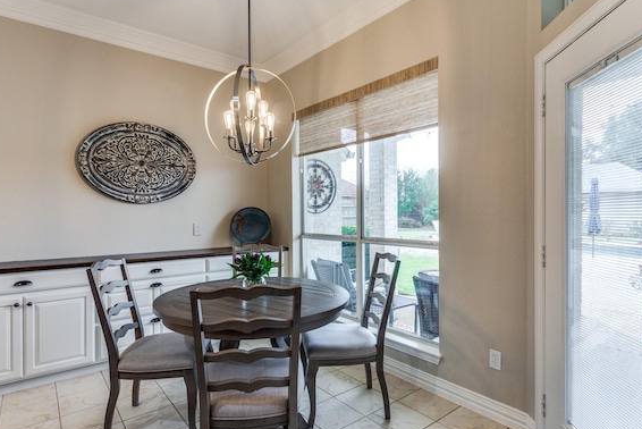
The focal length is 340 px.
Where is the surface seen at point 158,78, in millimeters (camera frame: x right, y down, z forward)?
(-1640, -1363, 3364)

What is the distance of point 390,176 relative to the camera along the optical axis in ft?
9.28

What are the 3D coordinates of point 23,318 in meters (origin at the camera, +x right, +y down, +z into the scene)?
(-2.16, 0.75, 2.40)

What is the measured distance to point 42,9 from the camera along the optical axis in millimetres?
2719

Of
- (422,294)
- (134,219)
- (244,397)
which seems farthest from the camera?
(134,219)

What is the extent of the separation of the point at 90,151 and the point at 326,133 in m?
2.14

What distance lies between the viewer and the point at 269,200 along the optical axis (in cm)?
409

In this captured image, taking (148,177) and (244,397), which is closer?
(244,397)

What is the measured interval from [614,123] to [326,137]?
2.28 metres

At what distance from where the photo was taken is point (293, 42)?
3.45 m

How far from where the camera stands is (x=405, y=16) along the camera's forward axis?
101 inches

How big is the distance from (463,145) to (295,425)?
186cm

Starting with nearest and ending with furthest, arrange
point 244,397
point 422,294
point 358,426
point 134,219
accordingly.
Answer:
point 244,397
point 358,426
point 422,294
point 134,219

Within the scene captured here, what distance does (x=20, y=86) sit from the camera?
2.70 metres

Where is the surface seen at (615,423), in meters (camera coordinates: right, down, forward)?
(1.12, 0.79, 1.33)

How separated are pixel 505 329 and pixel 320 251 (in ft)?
6.26

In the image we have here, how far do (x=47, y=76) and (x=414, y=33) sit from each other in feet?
9.92

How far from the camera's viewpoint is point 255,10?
2.88m

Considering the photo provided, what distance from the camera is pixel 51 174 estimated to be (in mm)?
2833

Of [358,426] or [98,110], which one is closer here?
[358,426]

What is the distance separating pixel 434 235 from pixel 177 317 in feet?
5.84

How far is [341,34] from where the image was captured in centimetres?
305

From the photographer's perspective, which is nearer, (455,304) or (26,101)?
(455,304)
